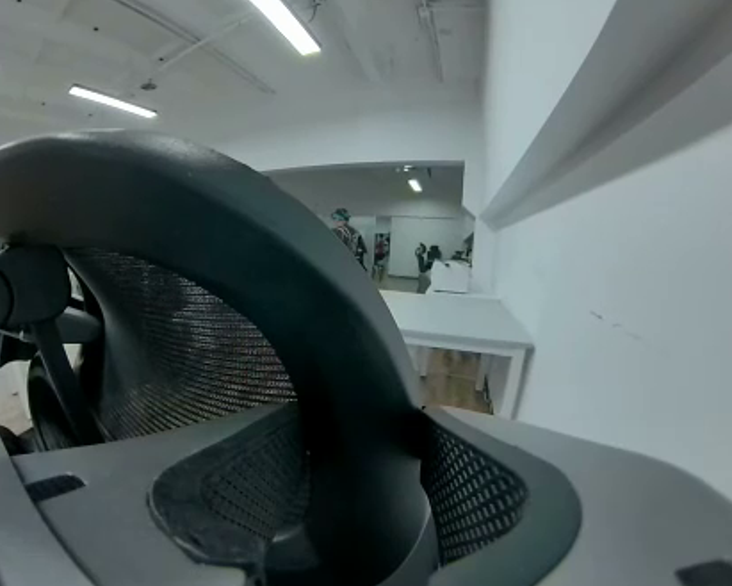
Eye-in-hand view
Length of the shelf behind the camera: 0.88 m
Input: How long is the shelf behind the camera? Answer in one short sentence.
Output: The shelf behind the camera is 0.88 m long.
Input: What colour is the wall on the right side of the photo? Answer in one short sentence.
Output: The wall on the right is white.
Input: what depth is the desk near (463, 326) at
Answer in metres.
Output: 1.30 m
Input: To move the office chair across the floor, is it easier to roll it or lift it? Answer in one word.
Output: Roll
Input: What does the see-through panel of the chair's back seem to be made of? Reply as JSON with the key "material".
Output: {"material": "mesh"}
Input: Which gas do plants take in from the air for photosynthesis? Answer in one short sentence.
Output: Plants take in carbon dioxide for photosynthesis.
